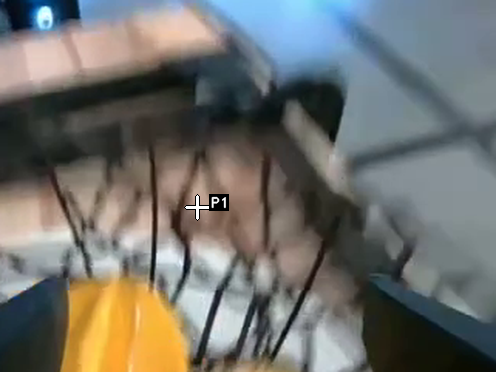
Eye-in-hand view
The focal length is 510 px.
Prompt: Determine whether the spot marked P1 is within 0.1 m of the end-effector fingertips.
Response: No

